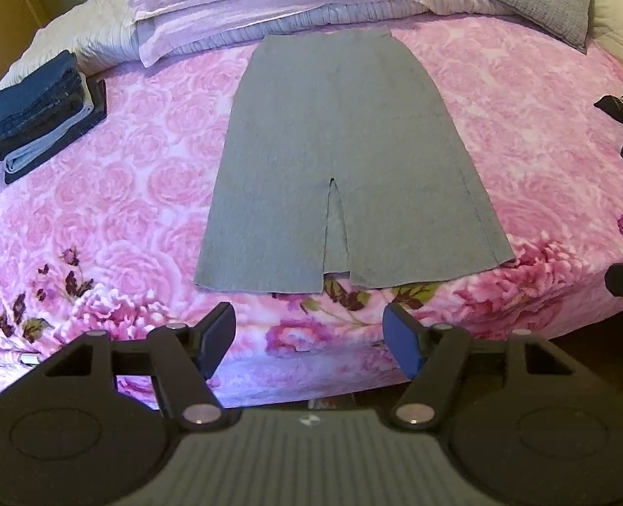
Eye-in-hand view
Find the flat grey knit skirt and give the pixel. If it isn't there, say "unknown".

(345, 166)

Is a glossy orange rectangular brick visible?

no

Estimate the camera's range to the spot at (564, 411). No need to be exact.

Depth: 55 mm.

